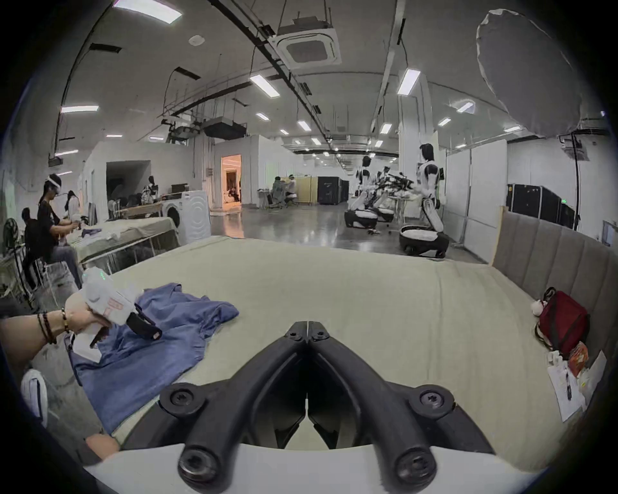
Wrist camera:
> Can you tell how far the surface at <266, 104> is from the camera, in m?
6.27
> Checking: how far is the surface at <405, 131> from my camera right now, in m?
4.47
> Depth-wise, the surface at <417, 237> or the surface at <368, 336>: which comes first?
surface at <368, 336>
